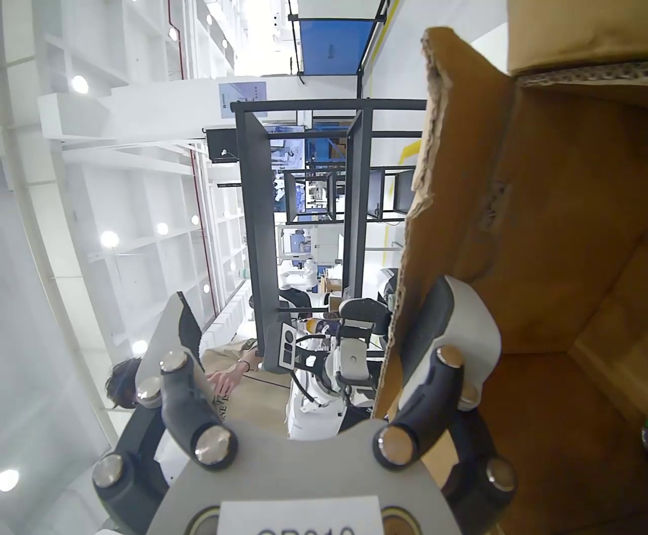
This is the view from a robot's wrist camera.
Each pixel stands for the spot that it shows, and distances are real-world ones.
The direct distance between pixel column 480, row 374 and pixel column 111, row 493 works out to 10.6cm.
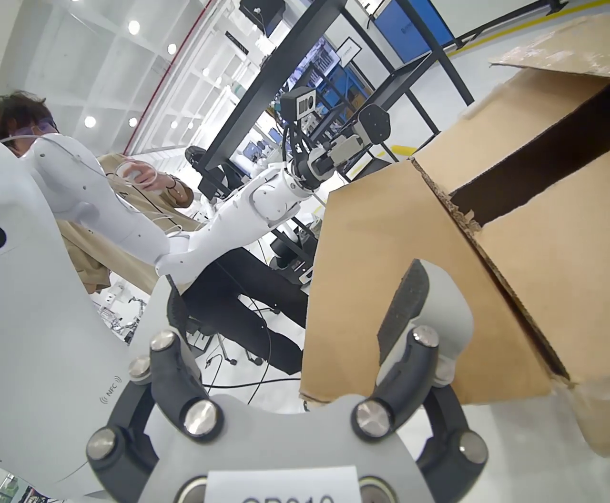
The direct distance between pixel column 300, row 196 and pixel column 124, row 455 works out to 43.8cm.
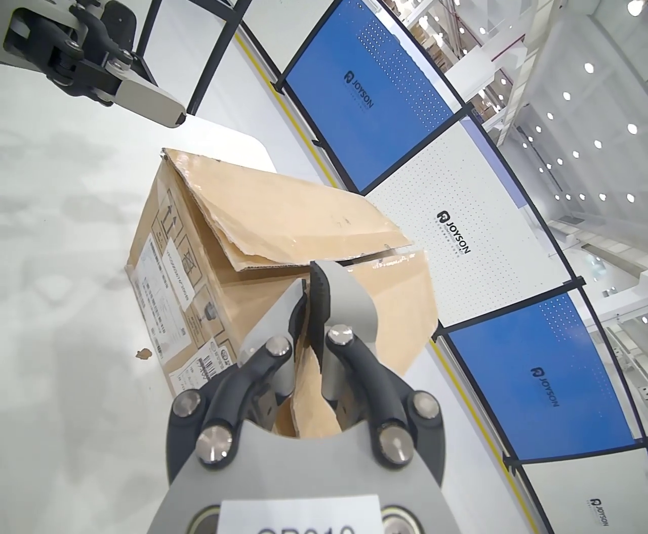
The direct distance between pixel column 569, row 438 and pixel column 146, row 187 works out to 318.1cm.
